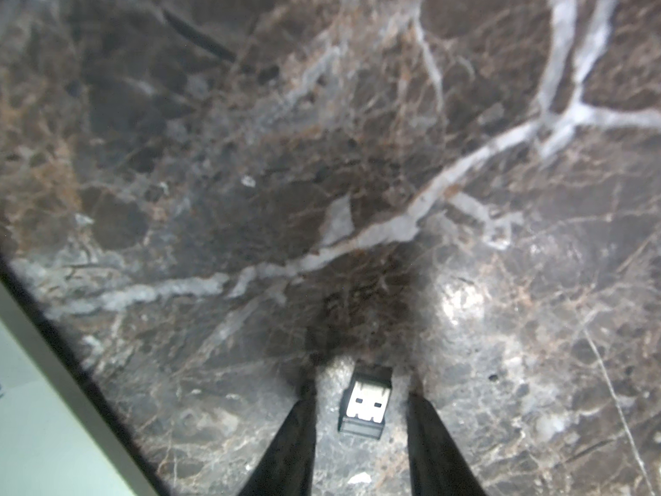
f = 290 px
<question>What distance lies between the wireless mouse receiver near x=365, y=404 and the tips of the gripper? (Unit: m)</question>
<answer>The fingertips are 0.008m from the wireless mouse receiver near x=365, y=404.</answer>
